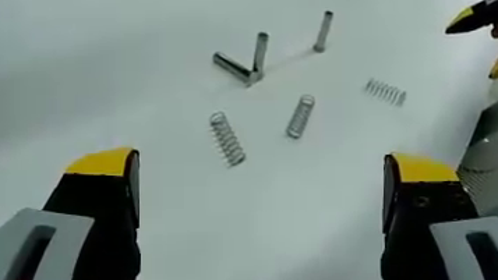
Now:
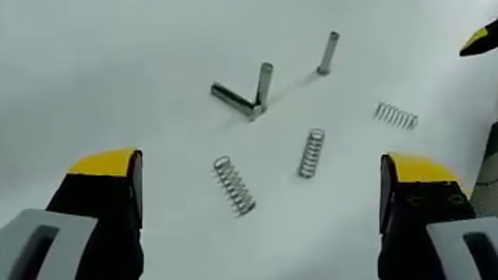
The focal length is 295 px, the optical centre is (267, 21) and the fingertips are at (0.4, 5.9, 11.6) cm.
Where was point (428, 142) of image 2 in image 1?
[417, 119]
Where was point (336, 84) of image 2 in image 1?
[331, 59]
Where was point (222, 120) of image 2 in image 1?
[220, 85]
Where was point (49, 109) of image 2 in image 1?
[61, 74]
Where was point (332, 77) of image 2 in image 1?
[327, 54]
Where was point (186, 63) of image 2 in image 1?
[190, 36]
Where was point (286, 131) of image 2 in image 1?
[279, 96]
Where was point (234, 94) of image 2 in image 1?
[233, 62]
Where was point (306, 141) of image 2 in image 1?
[296, 105]
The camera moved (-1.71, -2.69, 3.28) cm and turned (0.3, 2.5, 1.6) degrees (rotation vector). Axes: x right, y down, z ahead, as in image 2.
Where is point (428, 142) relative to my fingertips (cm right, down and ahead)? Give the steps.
In image 1: (417, 119)
Lens distortion: too large to triangulate
Estimated depth ~ 28.1 cm
Right of the camera ~ 18.6 cm
Down from the camera ~ 14.0 cm
From the fingertips = (right, down, depth) - fingertips = (18.6, 14.0, 28.1) - (0.4, 5.9, 11.6) = (18.2, 8.1, 16.5) cm
Would closing now pinch that exact spot? no
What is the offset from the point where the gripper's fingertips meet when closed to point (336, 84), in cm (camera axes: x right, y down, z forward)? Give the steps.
In image 1: (331, 59)
Lens distortion: too large to triangulate
Estimated depth ~ 35.3 cm
Right of the camera ~ 8.7 cm
Down from the camera ~ 7.9 cm
From the fingertips = (right, down, depth) - fingertips = (8.7, 7.9, 35.3) - (0.4, 5.9, 11.6) = (8.3, 2.0, 23.7) cm
Would closing now pinch that exact spot? no
